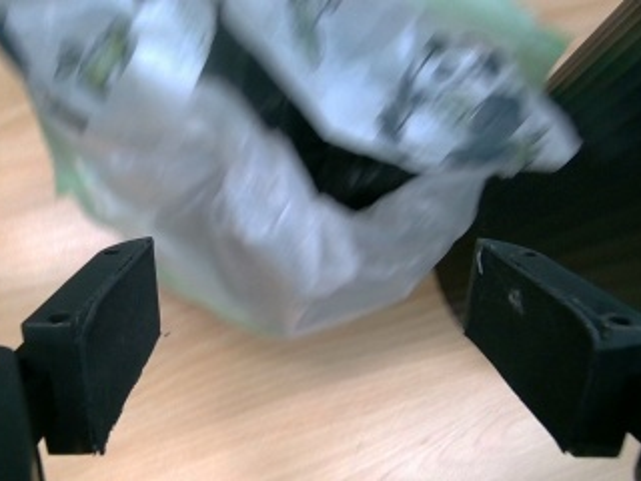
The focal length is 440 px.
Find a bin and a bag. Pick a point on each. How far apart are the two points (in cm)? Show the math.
Bin: at (633, 129), depth ~ 16.0 cm
Bag: at (285, 189), depth ~ 18.6 cm
Offset across the image ~ 13.0 cm
Depth offset = 18.6 - 16.0 = 2.6 cm
Distance = sqrt(offset across the image**2 + depth offset**2) = sqrt(13.0**2 + 2.6**2) = 13.3 cm
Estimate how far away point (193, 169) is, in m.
0.200
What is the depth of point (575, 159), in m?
0.185
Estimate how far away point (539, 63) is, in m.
0.195
